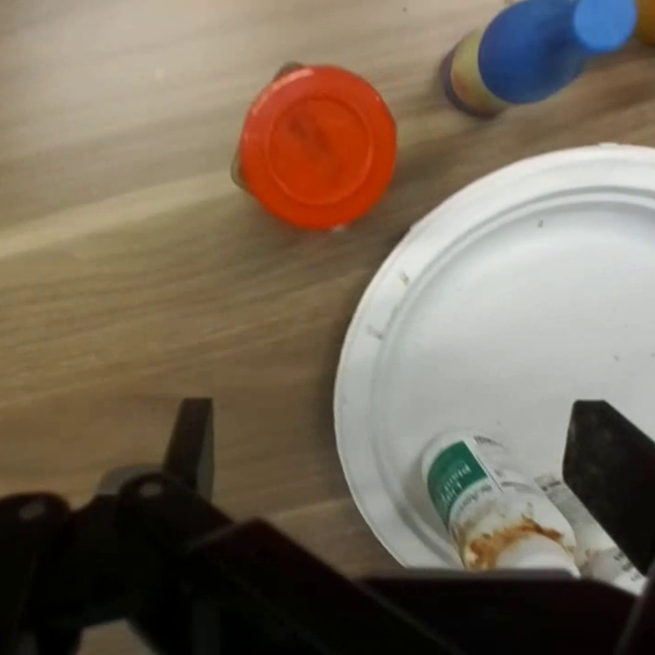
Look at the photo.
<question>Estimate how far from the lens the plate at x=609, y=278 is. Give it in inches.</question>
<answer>11.7 in</answer>
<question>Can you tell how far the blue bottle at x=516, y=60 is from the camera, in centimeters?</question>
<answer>20.8 cm</answer>
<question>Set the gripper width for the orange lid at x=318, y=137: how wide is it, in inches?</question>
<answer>1.7 in</answer>
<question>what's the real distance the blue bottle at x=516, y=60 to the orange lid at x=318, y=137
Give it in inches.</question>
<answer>3.0 in</answer>
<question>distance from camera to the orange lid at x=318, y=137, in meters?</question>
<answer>0.184 m</answer>
